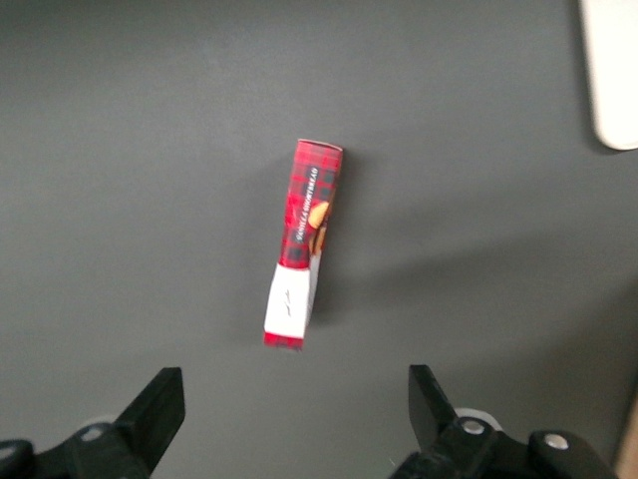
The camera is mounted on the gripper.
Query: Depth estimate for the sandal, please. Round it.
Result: No sandal in view, so I can't say.
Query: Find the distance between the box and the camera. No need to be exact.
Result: 366 mm
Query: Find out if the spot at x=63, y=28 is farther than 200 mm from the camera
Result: yes
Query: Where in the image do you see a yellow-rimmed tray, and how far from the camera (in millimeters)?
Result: I don't see the yellow-rimmed tray anywhere in the frame.
